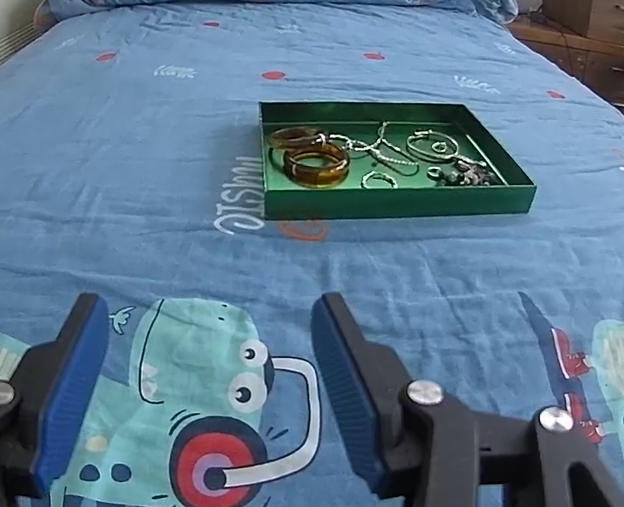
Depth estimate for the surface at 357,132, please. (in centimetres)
About 60.4 cm.

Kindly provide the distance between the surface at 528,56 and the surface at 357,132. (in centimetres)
About 74.0 cm.

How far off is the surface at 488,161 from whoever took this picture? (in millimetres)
About 567 mm.

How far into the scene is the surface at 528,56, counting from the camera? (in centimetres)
About 103.6 cm.

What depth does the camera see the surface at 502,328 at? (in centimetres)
About 36.8 cm.

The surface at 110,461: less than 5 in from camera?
No.

